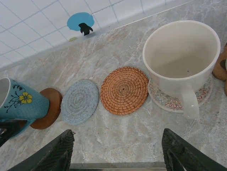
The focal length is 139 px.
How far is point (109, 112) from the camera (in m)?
0.285
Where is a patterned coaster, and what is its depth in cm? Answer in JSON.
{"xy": [170, 101], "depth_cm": 23.7}
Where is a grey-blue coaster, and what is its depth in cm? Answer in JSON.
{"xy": [79, 101], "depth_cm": 32.1}
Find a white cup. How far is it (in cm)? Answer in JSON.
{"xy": [181, 57], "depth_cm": 22.1}
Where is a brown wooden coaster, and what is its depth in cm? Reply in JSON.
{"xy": [50, 107], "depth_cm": 34.7}
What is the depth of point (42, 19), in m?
0.414
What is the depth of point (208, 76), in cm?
16.3
